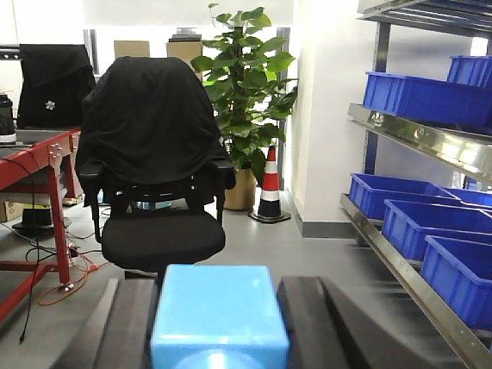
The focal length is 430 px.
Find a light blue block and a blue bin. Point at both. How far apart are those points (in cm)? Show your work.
Light blue block: at (221, 342), depth ≈ 8.3 cm
Blue bin: at (456, 269), depth ≈ 134.1 cm
Offset in the image plane ≈ 78.2 cm
Depth offset = 134.1 − 8.3 = 125.8 cm
Total distance = √(offset in the image plane² + depth offset²) = √(78.2² + 125.8²) = 148.1 cm
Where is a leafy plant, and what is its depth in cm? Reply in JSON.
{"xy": [252, 99], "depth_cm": 295.8}
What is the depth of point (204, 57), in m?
2.848
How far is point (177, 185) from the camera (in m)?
1.966
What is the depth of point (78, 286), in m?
2.202
